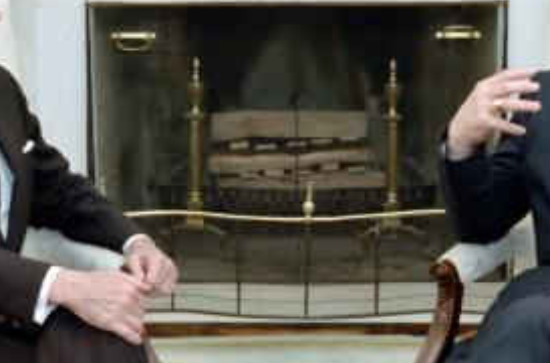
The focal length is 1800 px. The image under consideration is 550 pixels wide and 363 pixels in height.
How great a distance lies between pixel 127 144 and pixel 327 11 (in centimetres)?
76

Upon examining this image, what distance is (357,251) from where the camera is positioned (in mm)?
5687

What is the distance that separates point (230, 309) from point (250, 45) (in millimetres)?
966

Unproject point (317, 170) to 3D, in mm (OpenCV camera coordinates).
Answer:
(134, -35, 5700)

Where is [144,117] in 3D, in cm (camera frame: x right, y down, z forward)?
(-42, -20, 574)

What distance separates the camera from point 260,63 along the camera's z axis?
573cm

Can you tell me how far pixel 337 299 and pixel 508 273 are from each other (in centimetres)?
56

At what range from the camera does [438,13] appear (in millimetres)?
5663

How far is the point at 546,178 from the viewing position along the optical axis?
325 centimetres

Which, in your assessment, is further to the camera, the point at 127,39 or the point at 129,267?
the point at 127,39

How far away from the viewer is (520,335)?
2.90m

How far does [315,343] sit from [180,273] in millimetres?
907

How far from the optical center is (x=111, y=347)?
9.57 feet

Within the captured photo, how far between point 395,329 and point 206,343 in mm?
538

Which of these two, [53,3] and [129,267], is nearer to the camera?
[129,267]

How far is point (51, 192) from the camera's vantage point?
11.1ft

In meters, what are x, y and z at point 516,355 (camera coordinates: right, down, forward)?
(0.39, 0.28, 2.88)

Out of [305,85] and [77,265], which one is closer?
[77,265]

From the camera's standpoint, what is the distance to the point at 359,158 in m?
5.73

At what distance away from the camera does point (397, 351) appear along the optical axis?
15.4ft

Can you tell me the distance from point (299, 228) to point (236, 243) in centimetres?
28
